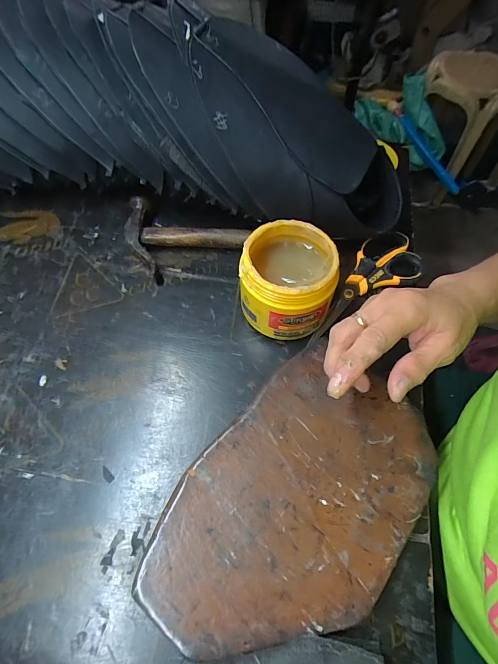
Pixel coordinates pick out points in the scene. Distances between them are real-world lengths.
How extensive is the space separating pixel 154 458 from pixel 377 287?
30.0 centimetres

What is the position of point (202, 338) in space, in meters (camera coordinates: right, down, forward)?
(-0.048, 0.009, 0.391)

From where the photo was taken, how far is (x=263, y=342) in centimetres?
38.7

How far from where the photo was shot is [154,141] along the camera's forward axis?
383 mm

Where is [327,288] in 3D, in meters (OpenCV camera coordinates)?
(0.072, -0.038, 0.320)

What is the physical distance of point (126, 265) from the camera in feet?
1.451

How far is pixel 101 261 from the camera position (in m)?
0.446

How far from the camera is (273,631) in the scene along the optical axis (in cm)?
24.4

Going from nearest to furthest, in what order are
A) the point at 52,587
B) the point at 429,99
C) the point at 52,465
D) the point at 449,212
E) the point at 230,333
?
the point at 52,587
the point at 52,465
the point at 230,333
the point at 429,99
the point at 449,212

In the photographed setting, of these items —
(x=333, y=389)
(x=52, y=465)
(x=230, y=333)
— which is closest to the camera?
(x=333, y=389)

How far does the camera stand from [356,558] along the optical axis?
10.44 inches

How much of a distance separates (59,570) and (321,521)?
21.2cm

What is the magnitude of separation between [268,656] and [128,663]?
10.5cm

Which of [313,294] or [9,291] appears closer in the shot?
[313,294]

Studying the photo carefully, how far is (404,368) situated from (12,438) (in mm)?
345

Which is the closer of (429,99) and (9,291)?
(9,291)

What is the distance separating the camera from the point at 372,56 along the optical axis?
1.168 metres

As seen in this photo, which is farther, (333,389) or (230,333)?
(230,333)

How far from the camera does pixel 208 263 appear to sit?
439 millimetres

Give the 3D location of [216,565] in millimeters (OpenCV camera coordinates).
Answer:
(-24, 181, 267)

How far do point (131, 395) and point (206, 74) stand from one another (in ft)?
1.001

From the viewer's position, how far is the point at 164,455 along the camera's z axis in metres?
0.330

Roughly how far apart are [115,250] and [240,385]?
9.13 inches
